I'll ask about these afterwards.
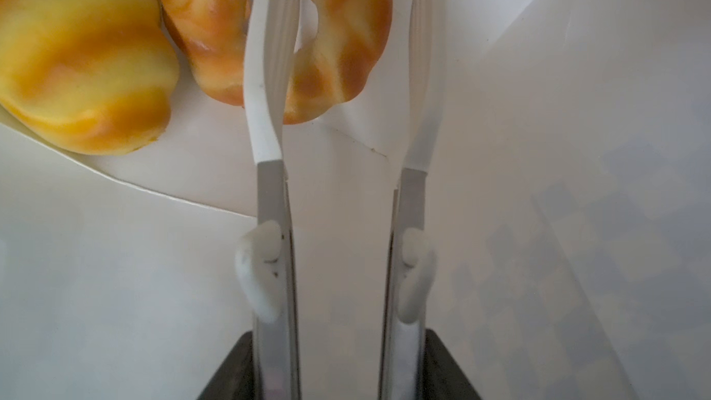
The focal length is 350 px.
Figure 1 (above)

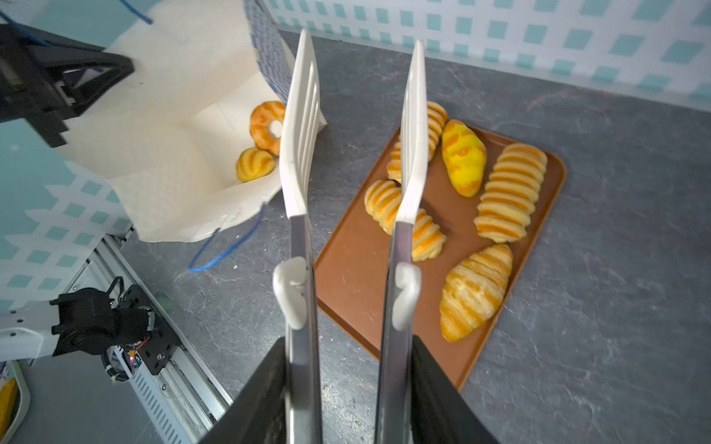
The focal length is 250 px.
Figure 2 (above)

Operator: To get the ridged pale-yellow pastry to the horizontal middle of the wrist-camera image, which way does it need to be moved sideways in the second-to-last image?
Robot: Right.
